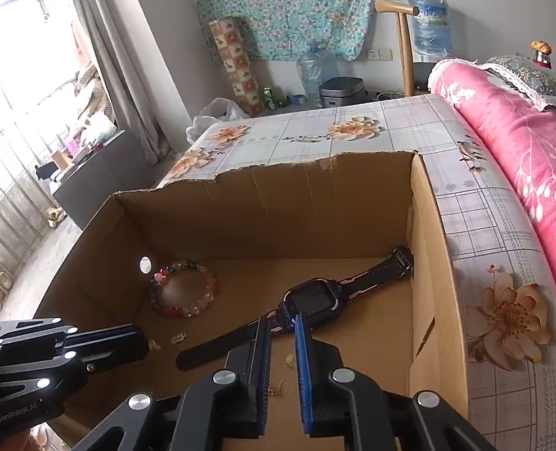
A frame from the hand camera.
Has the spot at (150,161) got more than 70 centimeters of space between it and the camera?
Yes
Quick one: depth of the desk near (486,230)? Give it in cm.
22.3
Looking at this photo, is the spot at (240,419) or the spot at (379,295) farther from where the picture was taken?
spot at (379,295)
